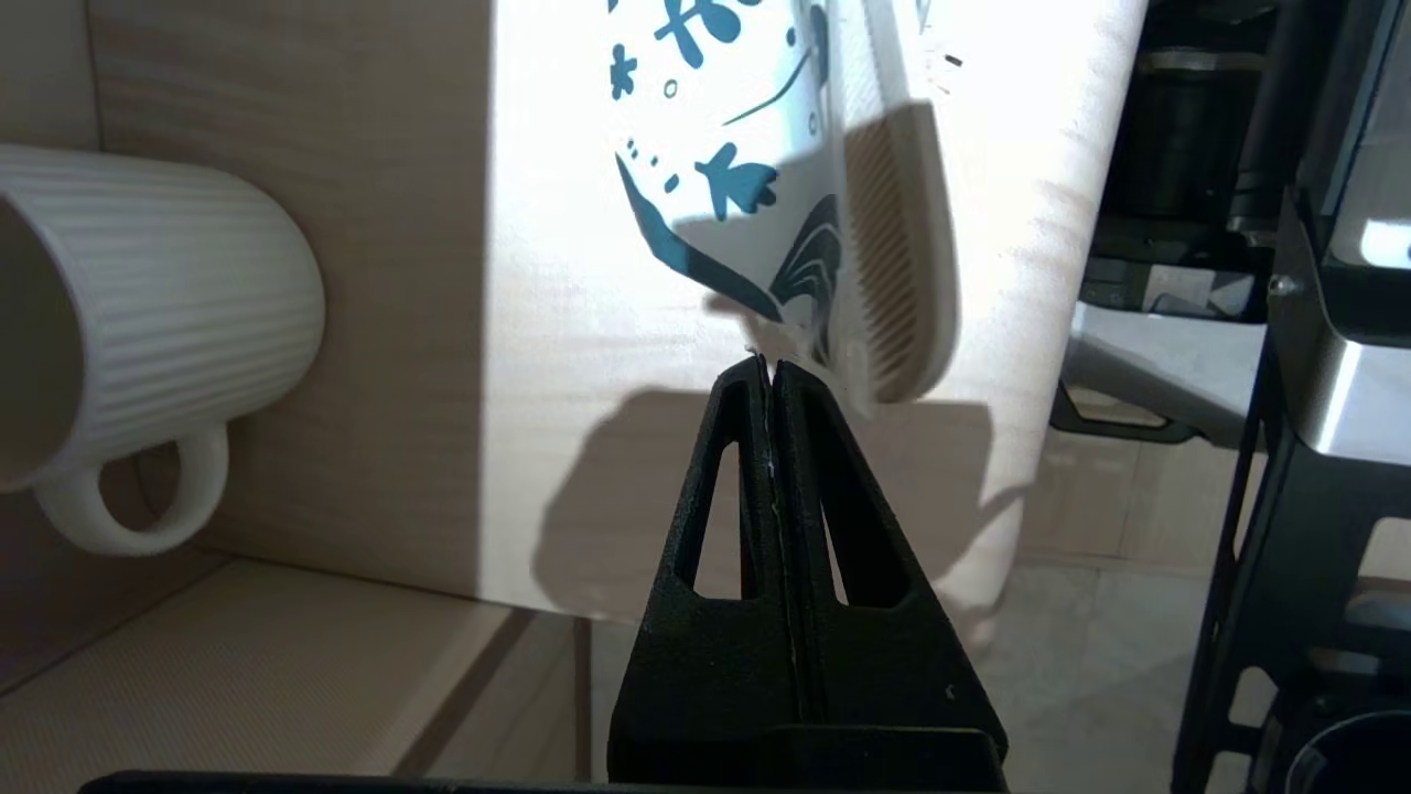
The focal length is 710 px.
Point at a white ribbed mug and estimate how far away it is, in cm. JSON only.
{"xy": [159, 271], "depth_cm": 19.8}
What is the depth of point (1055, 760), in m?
1.14
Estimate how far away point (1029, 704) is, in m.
1.11
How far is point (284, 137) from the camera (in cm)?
25.4
